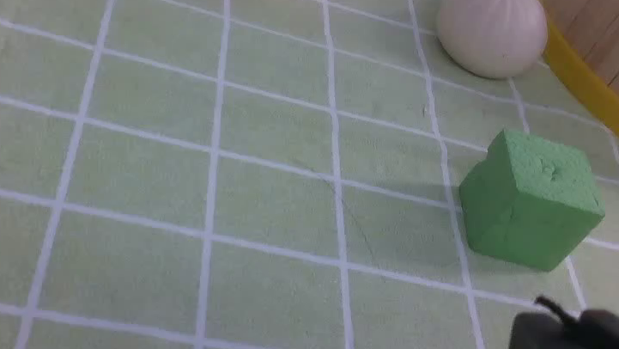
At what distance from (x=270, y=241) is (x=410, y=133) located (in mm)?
95

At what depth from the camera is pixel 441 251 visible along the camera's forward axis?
0.941ft

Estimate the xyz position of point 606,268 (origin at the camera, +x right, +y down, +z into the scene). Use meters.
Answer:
(0.117, 0.037, 0.316)

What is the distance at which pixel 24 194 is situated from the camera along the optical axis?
0.23m

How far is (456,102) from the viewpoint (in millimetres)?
353

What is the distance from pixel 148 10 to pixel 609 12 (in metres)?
0.21

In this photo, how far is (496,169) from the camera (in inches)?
11.38

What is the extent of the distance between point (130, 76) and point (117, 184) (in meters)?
0.05

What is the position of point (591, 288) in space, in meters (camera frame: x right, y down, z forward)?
(0.108, 0.044, 0.304)

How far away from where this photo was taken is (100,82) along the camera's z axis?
27.8 cm

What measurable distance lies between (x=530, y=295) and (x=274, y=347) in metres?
0.11

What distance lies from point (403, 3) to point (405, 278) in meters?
0.17

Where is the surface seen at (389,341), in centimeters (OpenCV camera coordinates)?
(2.5, 5.4, 25.0)

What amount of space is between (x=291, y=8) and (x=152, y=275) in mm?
167

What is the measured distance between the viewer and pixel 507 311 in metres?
0.28

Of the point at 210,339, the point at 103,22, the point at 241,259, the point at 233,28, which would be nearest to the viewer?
the point at 210,339

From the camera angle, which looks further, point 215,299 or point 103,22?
point 103,22

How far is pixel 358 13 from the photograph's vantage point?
0.37 metres

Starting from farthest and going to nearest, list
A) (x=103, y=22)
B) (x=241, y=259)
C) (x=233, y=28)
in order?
(x=233, y=28) → (x=103, y=22) → (x=241, y=259)

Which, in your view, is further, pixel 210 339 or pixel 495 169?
pixel 495 169

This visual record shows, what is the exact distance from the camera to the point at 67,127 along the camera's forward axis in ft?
0.85

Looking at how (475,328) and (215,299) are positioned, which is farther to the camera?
(475,328)

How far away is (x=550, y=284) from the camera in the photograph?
29.7 cm
